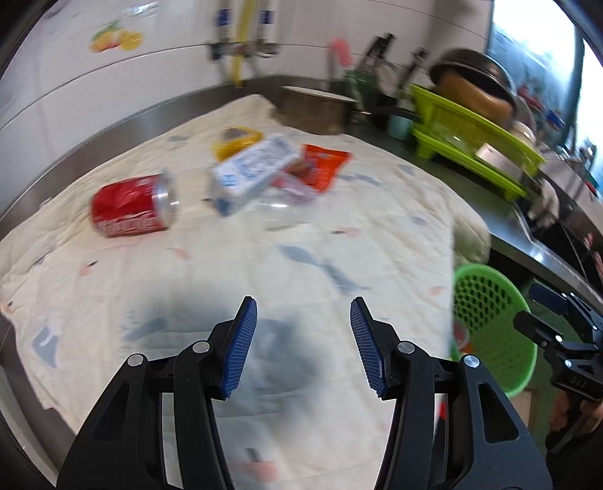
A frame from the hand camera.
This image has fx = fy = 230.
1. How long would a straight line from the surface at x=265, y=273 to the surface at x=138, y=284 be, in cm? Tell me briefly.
The distance of the surface at x=265, y=273 from the surface at x=138, y=284 is about 13.8 centimeters.
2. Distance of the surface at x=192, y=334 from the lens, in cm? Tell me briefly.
In camera coordinates, the surface at x=192, y=334 has a depth of 17.3 centimeters.
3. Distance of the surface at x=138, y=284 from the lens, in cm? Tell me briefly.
The camera is separated from the surface at x=138, y=284 by 19.4 centimeters.
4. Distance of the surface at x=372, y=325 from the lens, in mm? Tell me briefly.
The surface at x=372, y=325 sits 91 millimeters from the camera.
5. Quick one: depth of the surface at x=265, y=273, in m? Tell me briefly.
The surface at x=265, y=273 has a depth from the camera of 0.227 meters.
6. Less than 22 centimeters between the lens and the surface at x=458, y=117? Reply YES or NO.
NO
